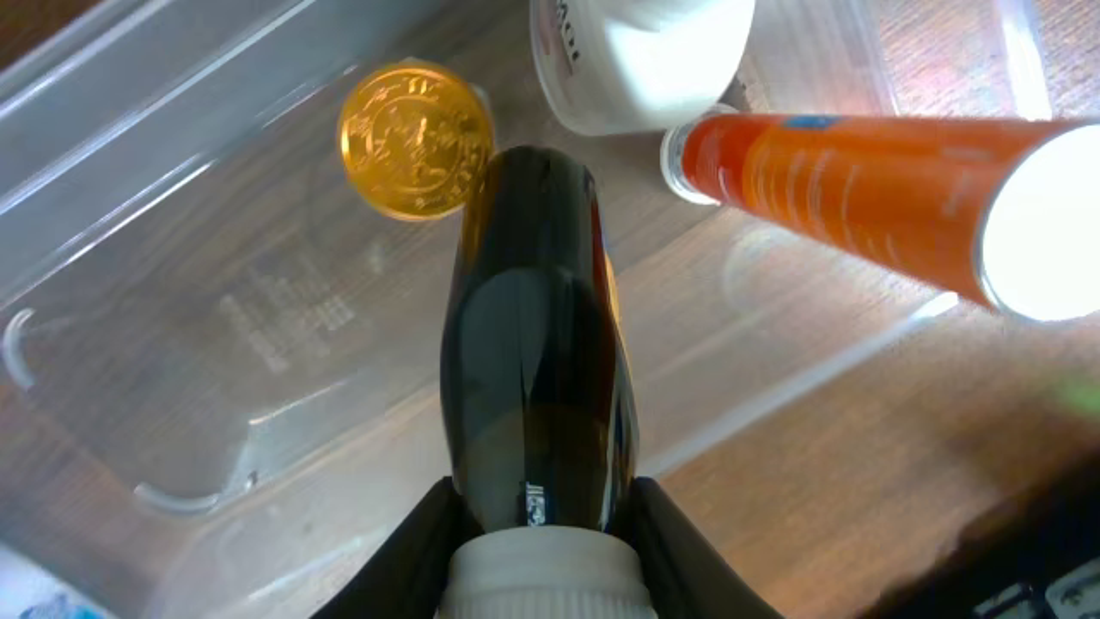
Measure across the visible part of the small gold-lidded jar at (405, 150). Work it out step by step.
True span: about 3.8 cm
Opposite edges: (369, 203), (456, 78)
Span in pixels = sqrt((456 - 369)^2 + (203 - 78)^2) = 152 px
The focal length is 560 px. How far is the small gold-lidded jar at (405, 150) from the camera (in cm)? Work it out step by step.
Distance = focal length * true span / span in pixels = 560 * 3.8 / 152 = 14.0 cm
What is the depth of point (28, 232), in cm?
19.6
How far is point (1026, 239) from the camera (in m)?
0.077
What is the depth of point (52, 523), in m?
0.234
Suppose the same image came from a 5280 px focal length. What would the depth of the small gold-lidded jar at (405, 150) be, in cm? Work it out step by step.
Distance = focal length * true span / span in pixels = 5280 * 3.8 / 152 = 132.0 cm
